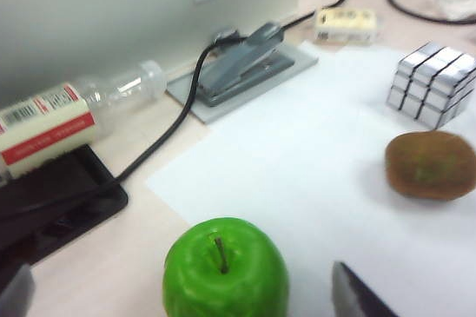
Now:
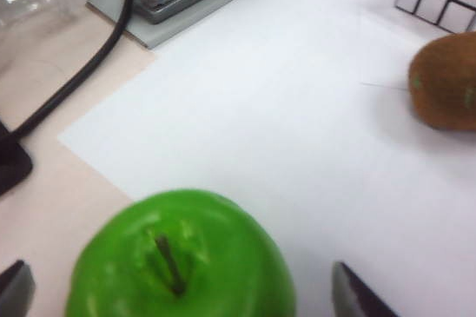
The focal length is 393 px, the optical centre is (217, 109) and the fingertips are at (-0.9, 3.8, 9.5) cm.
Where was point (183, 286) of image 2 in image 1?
[226, 269]
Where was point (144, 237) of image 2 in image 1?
[207, 239]
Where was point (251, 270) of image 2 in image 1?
[263, 261]
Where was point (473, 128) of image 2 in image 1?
[426, 196]
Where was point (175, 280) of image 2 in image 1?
[223, 264]
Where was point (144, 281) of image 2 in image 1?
[206, 262]
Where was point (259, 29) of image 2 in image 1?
[284, 114]
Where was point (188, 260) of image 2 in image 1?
[230, 253]
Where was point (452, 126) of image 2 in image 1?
[410, 194]
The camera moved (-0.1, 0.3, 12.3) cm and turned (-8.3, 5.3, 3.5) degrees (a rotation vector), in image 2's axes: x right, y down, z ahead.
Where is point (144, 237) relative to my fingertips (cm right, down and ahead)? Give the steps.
In image 1: (207, 239)
Lens distortion: small
Corrected for the turn = (207, 239) rotated by (8.3, -5.3, -3.5) degrees = (177, 180)
Shift in y = 180 - 237 = -57 px
Pixels from centre = 180 - 109 = 71 px
Depth = (focal length · move down - pixels from centre · move ahead) / shift = (393 · 0.3 - 71 · 12.3) / (-57) = (117.9 - 873.3) / (-57) = -755.4 / (-57) = 13.3 cm
Right of the camera = (x - centre x) · depth / focal length = (144 - 217) · 13.3 / 393 = -2.5 cm
Down from the camera = (y - centre y) · depth / focal length = (237 - 109) · 13.3 / 393 = 4.3 cm
From the fingertips = (right, down, depth) - fingertips = (-2.5, 4.3, 13.3) - (-0.9, 3.8, 9.5) = (-1.6, 0.5, 3.8) cm
Between the fingers? no
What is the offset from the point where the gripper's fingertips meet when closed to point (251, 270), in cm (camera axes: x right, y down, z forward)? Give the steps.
In image 1: (263, 261)
Lens distortion: small
Corrected for the turn = (263, 261) rotated by (8.3, -5.3, -3.5) degrees = (232, 196)
Shift in y = 196 - 270 = -74 px
Pixels from centre = 196 - 109 = 87 px
Depth = (focal length · move down - pixels from centre · move ahead) / shift = (393 · 0.3 - 87 · 12.3) / (-74) = (117.9 - 1070.1) / (-74) = -952.2 / (-74) = 12.9 cm
Right of the camera = (x - centre x) · depth / focal length = (251 - 217) · 12.9 / 393 = 1.1 cm
Down from the camera = (y - centre y) · depth / focal length = (270 - 109) · 12.9 / 393 = 5.3 cm
From the fingertips = (right, down, depth) - fingertips = (1.1, 5.3, 12.9) - (-0.9, 3.8, 9.5) = (2.0, 1.5, 3.4) cm
Between the fingers? no
